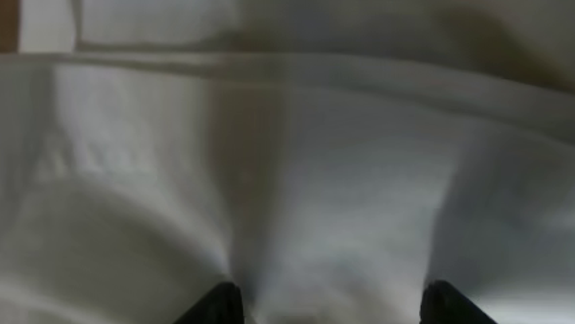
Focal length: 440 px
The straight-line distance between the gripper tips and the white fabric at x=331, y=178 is 0.029 m.
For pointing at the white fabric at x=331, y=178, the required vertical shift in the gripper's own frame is up.
